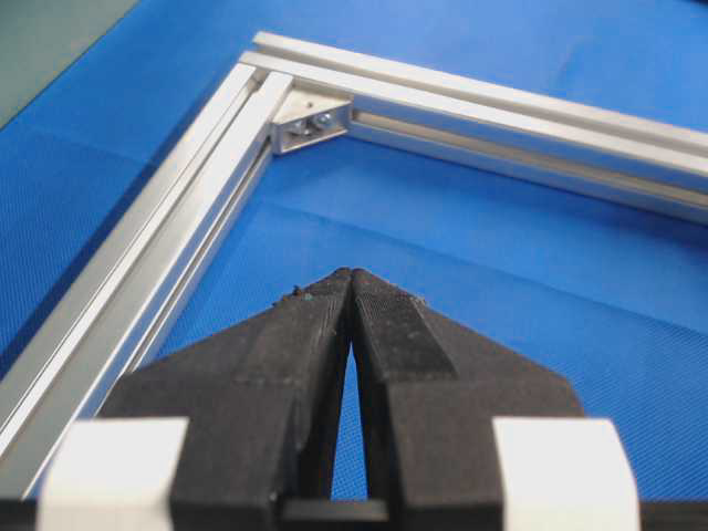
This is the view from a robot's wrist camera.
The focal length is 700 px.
The range offset of the spot at (561, 28) beyond the spot at (618, 276) is 123 millimetres.
Seen from the camera, the spot at (123, 505) lies at a depth of 61 millimetres.
For the spot at (694, 303) versus the spot at (94, 305), the deeper object is the spot at (694, 303).
The direct distance between the spot at (694, 303) and the spot at (371, 188) works out to 145 millimetres.
The distance of the spot at (561, 28) from the spot at (618, 276) is about 191 millimetres.
The distance between the lens and the spot at (371, 188) is 323 millimetres.
